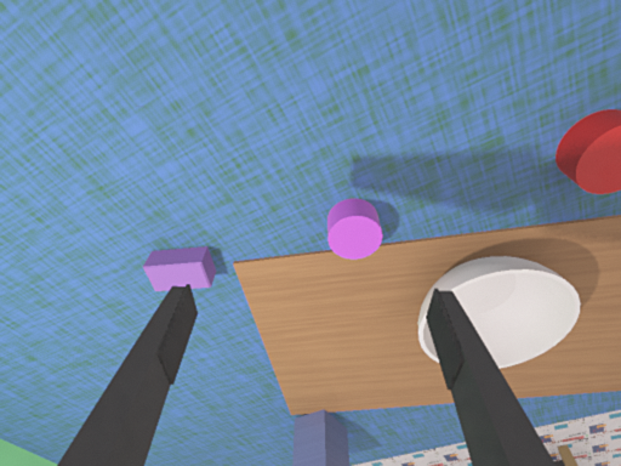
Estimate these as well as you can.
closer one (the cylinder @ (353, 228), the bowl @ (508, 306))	the cylinder
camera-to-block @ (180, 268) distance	250 millimeters
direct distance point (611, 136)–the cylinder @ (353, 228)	145 millimeters
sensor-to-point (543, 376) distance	353 millimeters
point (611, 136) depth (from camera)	189 millimeters
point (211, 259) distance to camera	267 millimeters
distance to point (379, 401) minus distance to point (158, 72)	191 millimeters
